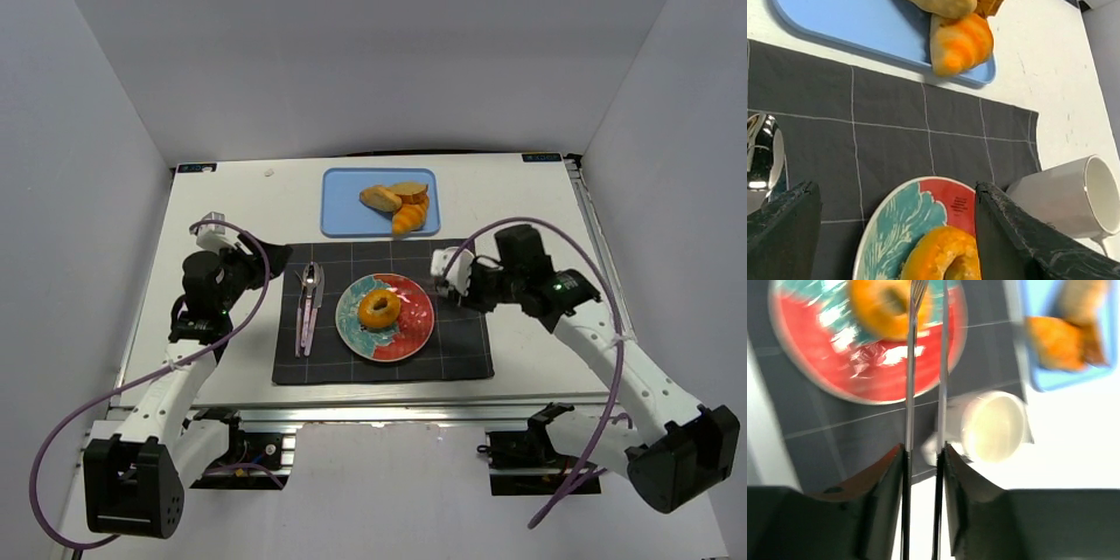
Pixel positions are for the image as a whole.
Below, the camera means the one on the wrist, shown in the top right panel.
The z-distance from the camera to the spot at (975, 113) is 20.9 inches.
Between the spot at (757, 202) and the spot at (997, 23), the one lying at greater depth is the spot at (997, 23).
The z-distance from the camera to the spoon at (756, 154) is 11.6 inches.
The depth of the spot at (840, 258) is 13.5 inches.
From the viewpoint of this photo, the spot at (899, 233) is 15.0 inches away.
Of the spot at (886, 118) and the spot at (1064, 252), the camera is farther from the spot at (886, 118).
The spot at (997, 23) and the spoon at (756, 154) sit about 17.4 inches from each other.
